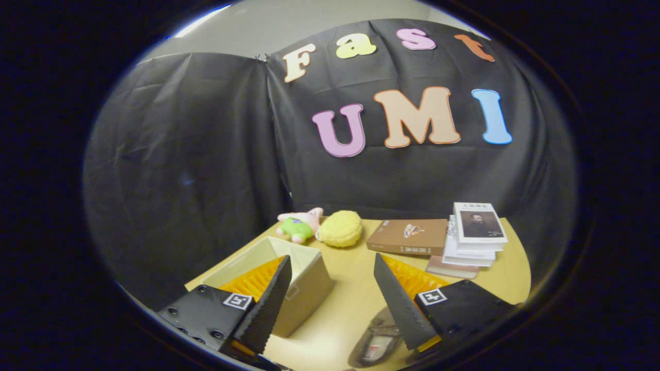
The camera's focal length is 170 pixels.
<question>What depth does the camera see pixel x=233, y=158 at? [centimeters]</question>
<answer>roughly 77.8 centimeters</answer>
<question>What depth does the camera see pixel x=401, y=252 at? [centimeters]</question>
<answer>roughly 46.8 centimeters</answer>
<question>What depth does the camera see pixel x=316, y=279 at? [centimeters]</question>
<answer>roughly 32.6 centimeters</answer>
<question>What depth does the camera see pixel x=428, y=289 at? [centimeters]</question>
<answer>roughly 7.7 centimeters</answer>
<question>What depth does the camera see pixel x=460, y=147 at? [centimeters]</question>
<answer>roughly 56.1 centimeters</answer>
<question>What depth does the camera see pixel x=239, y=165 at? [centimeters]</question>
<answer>roughly 81.1 centimeters</answer>
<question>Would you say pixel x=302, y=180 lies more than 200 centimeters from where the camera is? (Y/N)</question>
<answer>N</answer>
